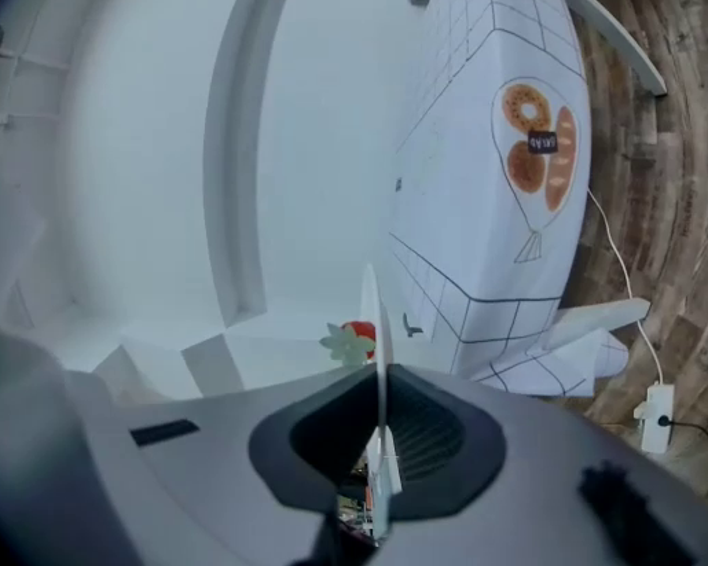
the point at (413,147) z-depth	41.2 centimeters
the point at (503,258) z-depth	15.5 centimeters
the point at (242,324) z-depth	86.3 centimeters
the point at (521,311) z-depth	17.5 centimeters
